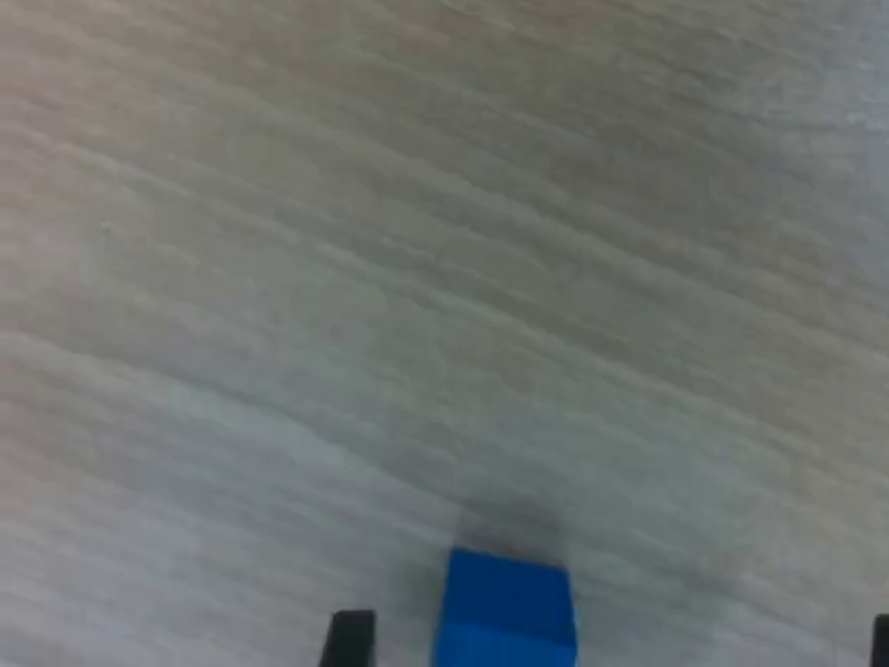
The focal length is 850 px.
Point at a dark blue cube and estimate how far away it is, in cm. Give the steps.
Position in the image: (507, 612)
Endpoints: (443, 607), (571, 607)
Span in pixels = 571 − 443 = 128 px
Actual span ≈ 2.5 cm
Distance from the camera = focal length × actual span ÷ span in pixels = 850 × 2.5 ÷ 128 = 16.6 cm
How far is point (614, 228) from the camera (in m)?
0.157
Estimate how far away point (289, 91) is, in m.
0.155
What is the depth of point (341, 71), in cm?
15.3
